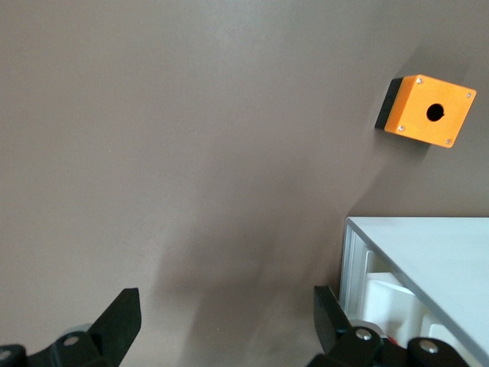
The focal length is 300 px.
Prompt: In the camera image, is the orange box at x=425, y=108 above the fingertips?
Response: yes

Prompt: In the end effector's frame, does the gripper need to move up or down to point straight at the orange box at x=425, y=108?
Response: up

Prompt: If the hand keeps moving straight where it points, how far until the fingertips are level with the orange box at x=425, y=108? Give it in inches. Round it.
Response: 8 inches

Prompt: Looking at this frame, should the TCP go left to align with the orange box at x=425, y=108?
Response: no

